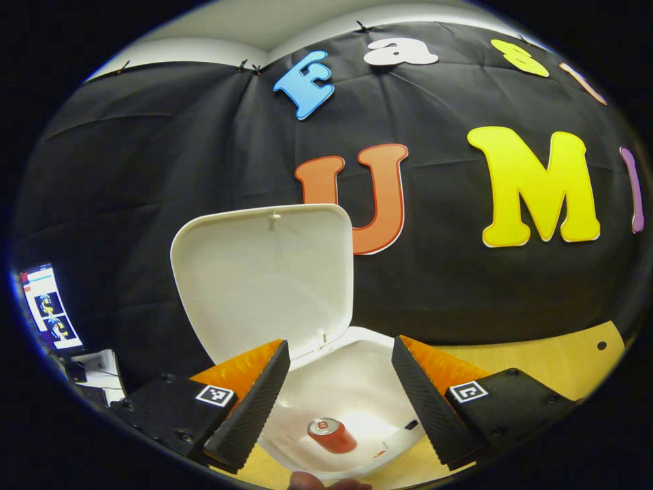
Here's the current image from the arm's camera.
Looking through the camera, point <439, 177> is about 402 mm away.
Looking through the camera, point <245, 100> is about 633 mm away.
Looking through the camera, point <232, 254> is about 152 mm away.
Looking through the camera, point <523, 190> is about 300 mm away.
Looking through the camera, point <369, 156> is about 472 mm away.
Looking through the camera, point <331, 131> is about 510 mm away.
